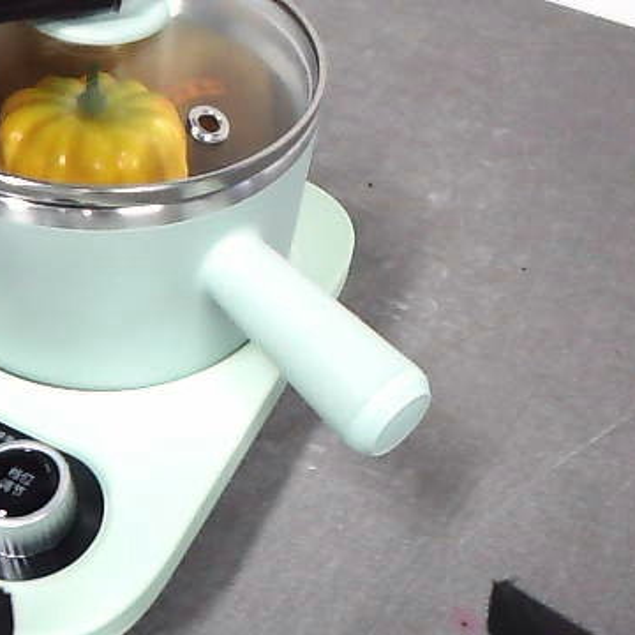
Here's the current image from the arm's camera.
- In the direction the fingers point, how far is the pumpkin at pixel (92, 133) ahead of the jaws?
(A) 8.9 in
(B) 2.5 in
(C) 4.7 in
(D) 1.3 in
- (A) 8.9 in
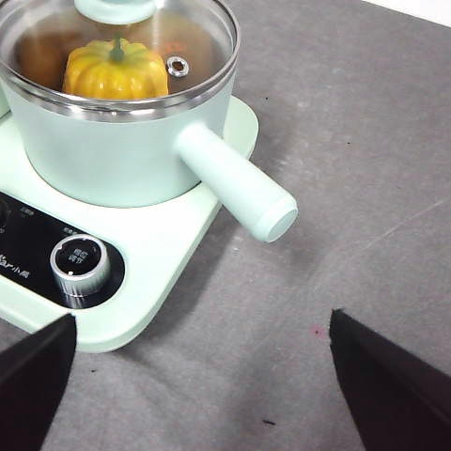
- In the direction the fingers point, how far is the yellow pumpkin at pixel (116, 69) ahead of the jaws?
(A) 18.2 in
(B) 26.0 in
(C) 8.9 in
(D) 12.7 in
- (C) 8.9 in
